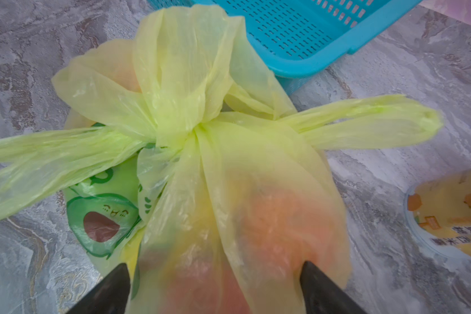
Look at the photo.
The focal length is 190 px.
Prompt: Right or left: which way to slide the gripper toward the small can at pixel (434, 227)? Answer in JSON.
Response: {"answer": "right"}

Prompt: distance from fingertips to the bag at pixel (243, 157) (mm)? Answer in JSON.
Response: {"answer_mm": 56}

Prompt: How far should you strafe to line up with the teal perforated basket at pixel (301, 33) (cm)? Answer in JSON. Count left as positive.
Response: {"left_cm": -13.8}

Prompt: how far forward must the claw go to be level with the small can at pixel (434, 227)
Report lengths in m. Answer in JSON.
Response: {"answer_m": 0.069}

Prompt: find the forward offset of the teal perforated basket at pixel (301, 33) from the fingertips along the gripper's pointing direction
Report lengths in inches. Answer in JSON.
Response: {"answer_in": 11.0}

